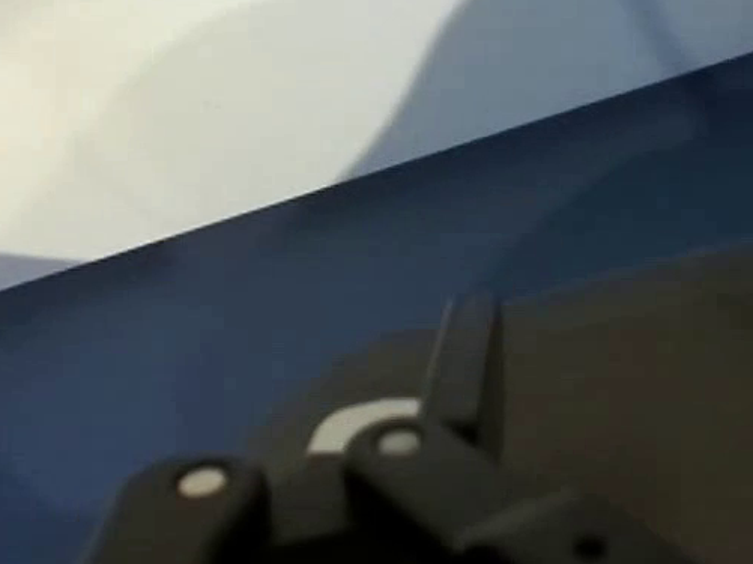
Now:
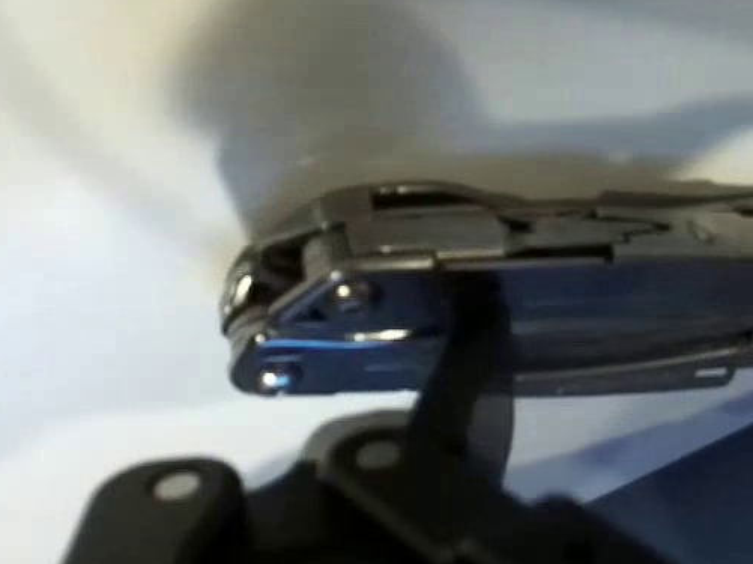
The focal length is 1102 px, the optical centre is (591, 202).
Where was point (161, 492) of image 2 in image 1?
on the gripper
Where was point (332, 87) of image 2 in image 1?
out of view
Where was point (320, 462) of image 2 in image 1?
on the gripper
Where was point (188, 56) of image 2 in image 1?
out of view
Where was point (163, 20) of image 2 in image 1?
out of view
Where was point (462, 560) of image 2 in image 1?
on the gripper
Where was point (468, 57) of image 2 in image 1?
out of view
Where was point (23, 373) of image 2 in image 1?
out of view
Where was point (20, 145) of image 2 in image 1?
out of view
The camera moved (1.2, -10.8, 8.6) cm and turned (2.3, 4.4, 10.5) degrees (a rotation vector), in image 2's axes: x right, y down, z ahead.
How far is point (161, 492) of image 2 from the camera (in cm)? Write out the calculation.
In image 1: it moves with the camera, so can't triangulate
Estimated depth ≈ 10.5 cm
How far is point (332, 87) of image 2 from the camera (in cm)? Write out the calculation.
In image 1: out of view, so can't triangulate
Estimated depth ≈ 13.6 cm
